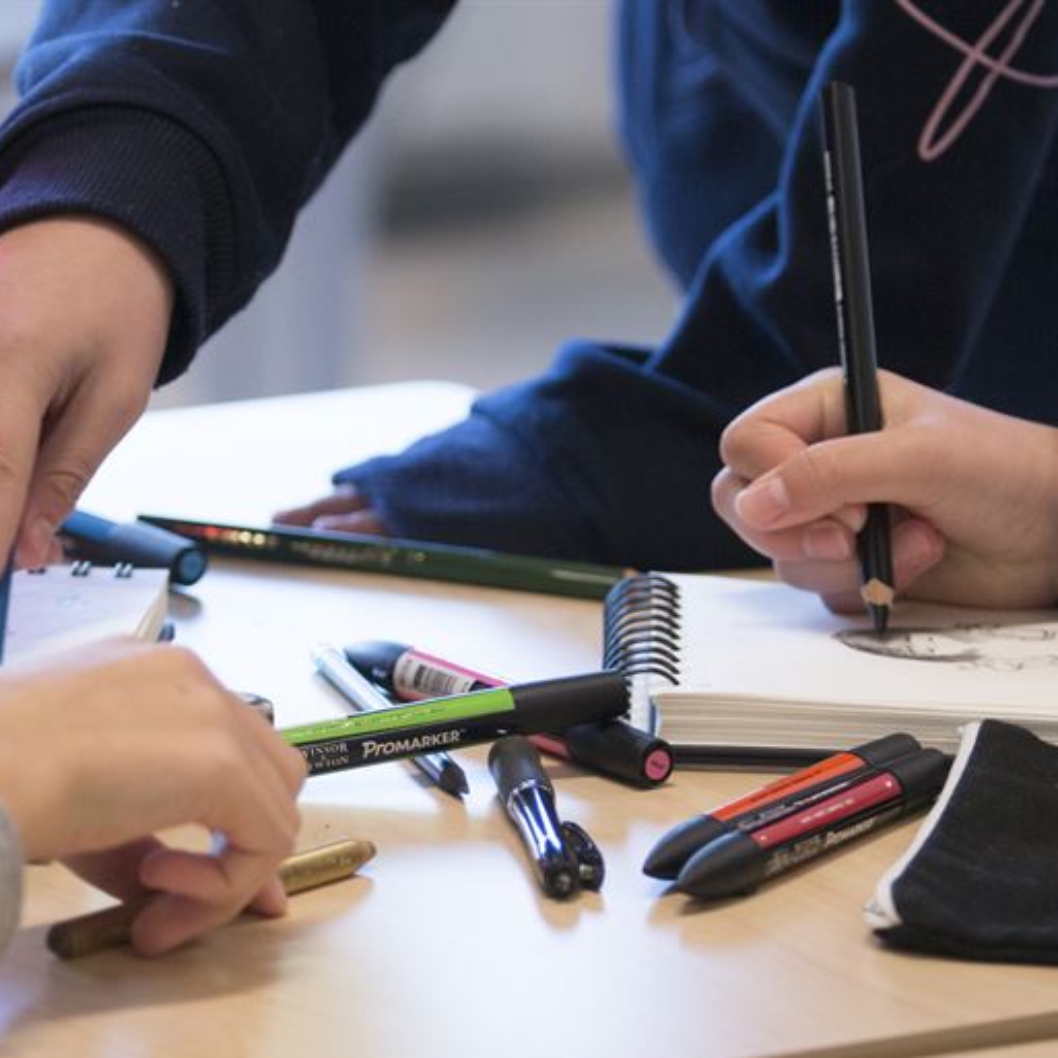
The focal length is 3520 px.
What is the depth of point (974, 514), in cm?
115.3
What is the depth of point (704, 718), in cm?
104.5
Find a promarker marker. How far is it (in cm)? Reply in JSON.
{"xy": [456, 722], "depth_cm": 102.1}
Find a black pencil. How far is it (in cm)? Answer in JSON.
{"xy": [856, 324], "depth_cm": 114.3}
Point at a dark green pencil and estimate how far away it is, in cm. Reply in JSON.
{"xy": [394, 555], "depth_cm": 124.7}
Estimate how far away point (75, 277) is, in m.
1.148
